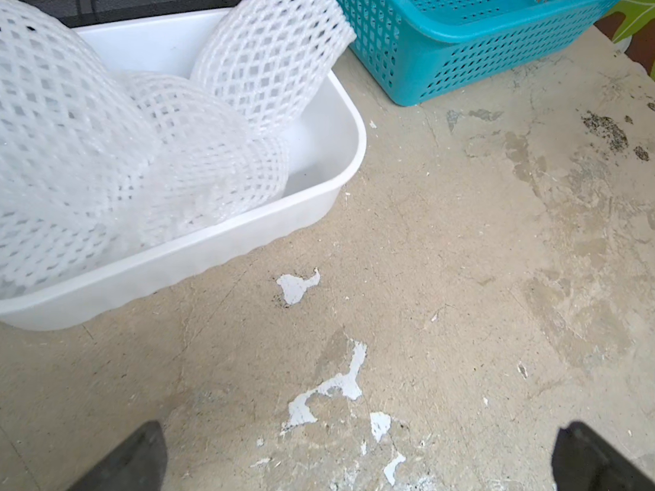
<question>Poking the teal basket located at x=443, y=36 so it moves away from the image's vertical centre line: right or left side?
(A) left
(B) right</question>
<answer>(A) left</answer>
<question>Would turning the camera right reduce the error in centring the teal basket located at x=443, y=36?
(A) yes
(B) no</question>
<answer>(A) yes</answer>
